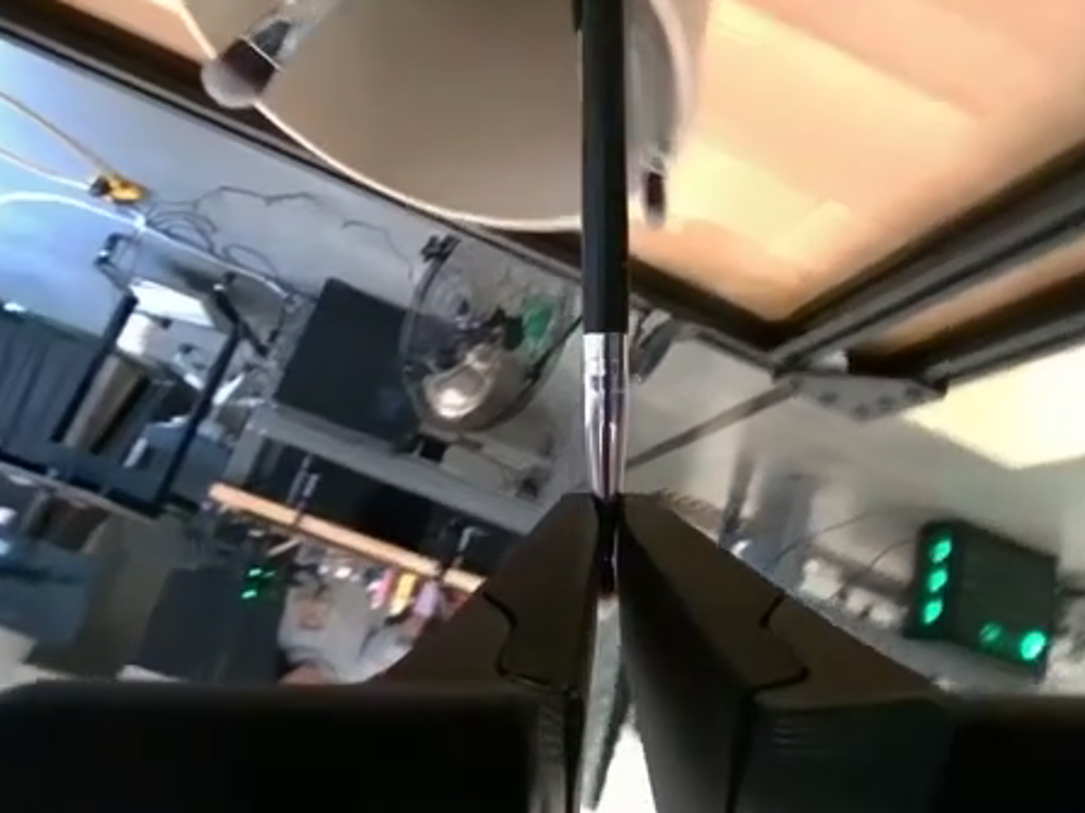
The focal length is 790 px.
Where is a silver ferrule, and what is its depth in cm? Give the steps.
Position in the image: (605, 348)
Endpoints: (605, 333), (605, 496)
Span in pixels = 496 - 333 = 163 px
Physical span ~ 2.1 cm
Distance from the camera = focal length * physical span / span in pixels = 790 * 2.1 / 163 = 10.2 cm
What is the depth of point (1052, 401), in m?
0.385
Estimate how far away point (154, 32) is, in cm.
34.8
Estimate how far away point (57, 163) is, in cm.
262.6
